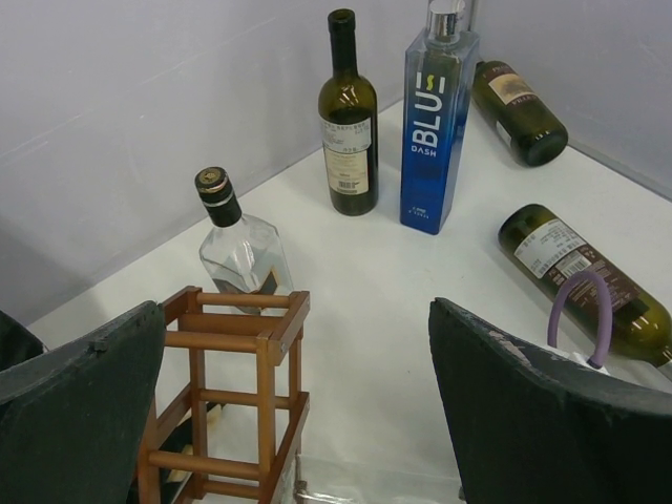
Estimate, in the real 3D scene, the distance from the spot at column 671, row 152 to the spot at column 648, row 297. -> 312mm.
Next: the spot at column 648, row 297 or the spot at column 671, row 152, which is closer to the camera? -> The spot at column 648, row 297.
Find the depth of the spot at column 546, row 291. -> 569mm.
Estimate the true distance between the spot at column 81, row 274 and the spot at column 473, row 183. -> 614mm.
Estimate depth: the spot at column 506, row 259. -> 630mm.
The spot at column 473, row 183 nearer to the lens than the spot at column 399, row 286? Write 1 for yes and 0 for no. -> 0
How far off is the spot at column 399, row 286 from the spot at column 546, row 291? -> 177mm.
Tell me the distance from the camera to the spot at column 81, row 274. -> 657mm.
